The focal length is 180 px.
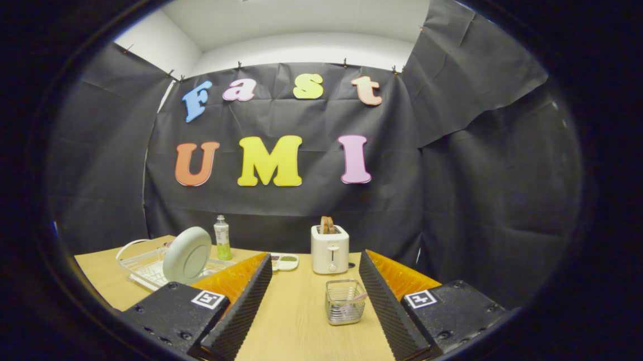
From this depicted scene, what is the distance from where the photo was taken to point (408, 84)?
92.5 centimetres

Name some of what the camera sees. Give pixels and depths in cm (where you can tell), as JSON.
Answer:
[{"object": "dish rack", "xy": [142, 266]}, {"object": "wire basket", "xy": [345, 301]}, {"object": "toaster", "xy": [329, 249], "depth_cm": 53.7}, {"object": "table", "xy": [291, 325]}]

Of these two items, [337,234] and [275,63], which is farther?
[275,63]

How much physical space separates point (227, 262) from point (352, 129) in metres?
0.96

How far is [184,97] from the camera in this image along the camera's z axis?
88.5 cm

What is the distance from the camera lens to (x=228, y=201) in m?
0.85

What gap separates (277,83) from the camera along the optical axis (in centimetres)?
96.6

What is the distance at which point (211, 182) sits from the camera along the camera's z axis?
850 mm

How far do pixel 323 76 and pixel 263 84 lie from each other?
0.40 m

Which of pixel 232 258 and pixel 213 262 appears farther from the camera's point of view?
pixel 232 258

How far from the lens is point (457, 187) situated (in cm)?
63.0

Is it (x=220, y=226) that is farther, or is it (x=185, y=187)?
(x=185, y=187)

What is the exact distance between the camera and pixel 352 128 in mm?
966

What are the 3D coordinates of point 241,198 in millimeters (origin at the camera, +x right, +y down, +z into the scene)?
(-408, 104, 860)

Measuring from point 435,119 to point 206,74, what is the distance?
1591 millimetres

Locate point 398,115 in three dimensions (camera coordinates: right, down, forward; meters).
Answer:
(0.470, -0.455, 0.959)

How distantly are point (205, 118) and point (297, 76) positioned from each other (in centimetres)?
66.6

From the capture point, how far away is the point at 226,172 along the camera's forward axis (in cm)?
86.8
